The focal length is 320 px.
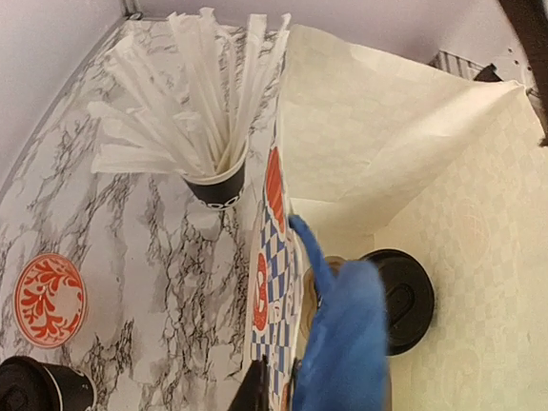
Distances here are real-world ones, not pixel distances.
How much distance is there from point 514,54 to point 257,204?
0.40m

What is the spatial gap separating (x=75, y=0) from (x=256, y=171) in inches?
20.80

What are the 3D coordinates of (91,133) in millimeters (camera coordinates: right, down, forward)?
(-301, -119, 465)

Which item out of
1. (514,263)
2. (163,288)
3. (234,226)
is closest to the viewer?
(514,263)

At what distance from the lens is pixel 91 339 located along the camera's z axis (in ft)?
1.11

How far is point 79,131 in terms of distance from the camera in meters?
0.47

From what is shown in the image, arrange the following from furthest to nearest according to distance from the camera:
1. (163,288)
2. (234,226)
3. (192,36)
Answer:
(234,226), (163,288), (192,36)

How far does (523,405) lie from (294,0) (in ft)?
2.28

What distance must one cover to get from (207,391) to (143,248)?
0.636 feet

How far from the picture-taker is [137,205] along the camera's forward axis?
41.4 cm

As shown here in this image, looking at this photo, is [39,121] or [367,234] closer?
[367,234]

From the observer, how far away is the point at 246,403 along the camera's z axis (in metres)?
0.07

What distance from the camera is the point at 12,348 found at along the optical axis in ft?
1.05

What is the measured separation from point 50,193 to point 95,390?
298mm

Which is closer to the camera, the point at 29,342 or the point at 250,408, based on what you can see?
the point at 250,408

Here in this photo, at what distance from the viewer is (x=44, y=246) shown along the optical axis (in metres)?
0.39

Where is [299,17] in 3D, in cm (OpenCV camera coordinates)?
(5.3, -39.2, 59.3)

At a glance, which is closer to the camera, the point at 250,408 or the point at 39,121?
the point at 250,408

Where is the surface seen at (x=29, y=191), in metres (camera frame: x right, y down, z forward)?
(-0.399, -0.023, 0.420)

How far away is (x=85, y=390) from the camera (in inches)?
11.12

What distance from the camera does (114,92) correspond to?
0.50m

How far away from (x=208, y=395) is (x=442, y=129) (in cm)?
35.2

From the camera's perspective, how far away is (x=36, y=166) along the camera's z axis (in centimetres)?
43.9
